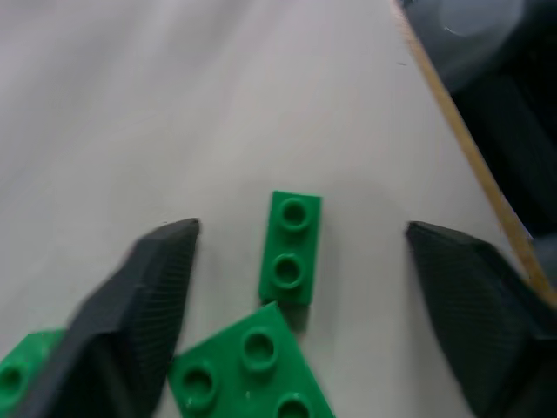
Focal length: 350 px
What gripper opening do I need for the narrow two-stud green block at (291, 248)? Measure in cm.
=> ~1.4 cm.
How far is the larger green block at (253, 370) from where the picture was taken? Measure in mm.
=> ~78 mm.
